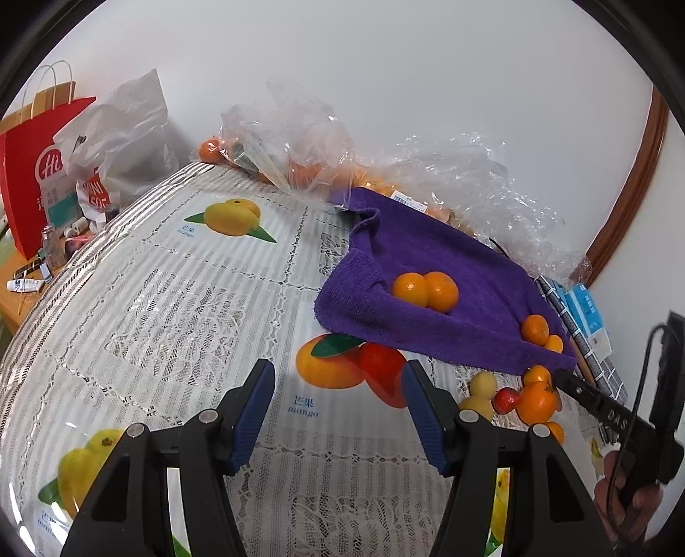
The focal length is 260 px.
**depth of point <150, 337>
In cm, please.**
Roughly 12.4 cm from the viewpoint.

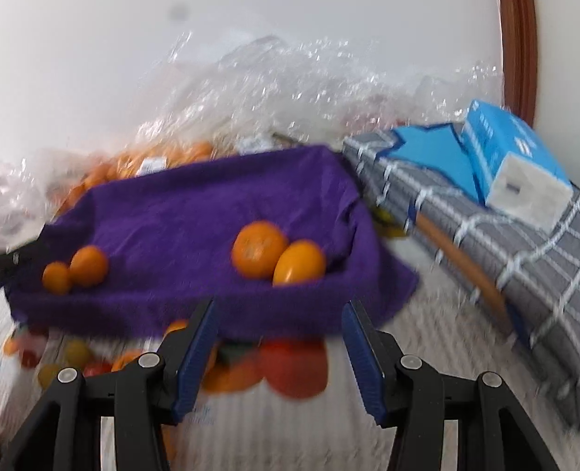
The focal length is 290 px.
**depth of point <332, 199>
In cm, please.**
Roughly 24.6 cm from the viewpoint.

